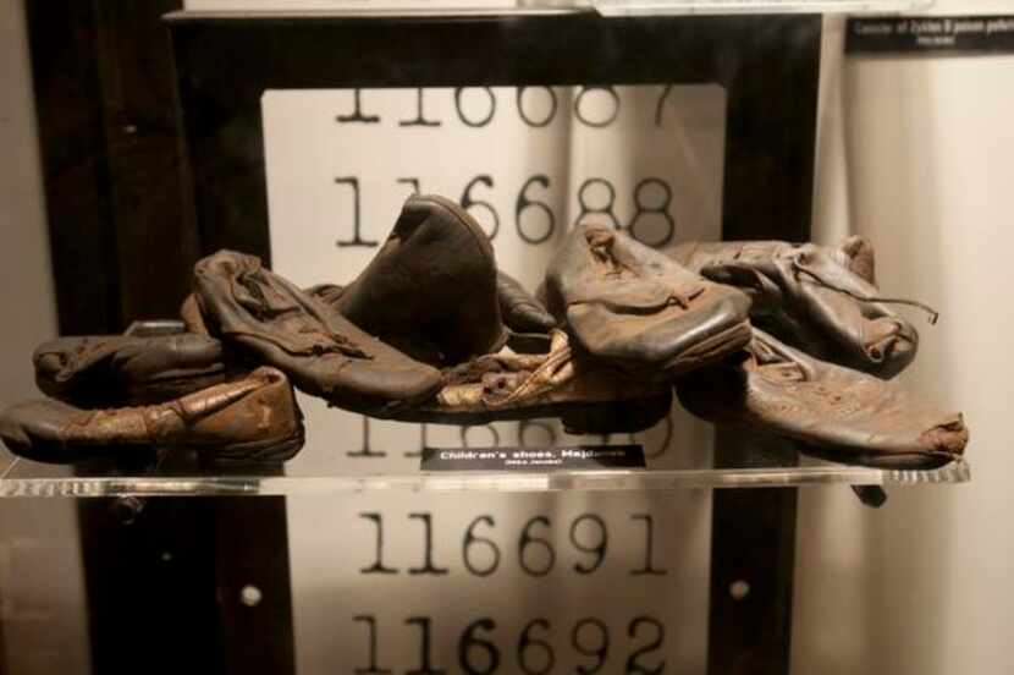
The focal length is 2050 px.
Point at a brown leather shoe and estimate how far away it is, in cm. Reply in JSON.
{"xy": [822, 407], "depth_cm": 113.6}
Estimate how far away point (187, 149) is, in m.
1.35
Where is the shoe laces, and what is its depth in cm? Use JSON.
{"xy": [861, 297], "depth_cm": 122.1}
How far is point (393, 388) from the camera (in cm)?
112.6
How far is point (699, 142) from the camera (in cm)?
139.5
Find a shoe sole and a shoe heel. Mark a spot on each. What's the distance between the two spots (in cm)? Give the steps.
Shoe sole: at (563, 411), depth: about 117.5 cm
Shoe heel: at (617, 416), depth: about 117.9 cm
Difference across the image: about 3.1 cm
Depth difference = 117.9 - 117.5 = 0.4 cm
Distance = sqrt(difference across the image^2 + depth difference^2) = sqrt(3.1^2 + 0.4^2) = 3.1 cm
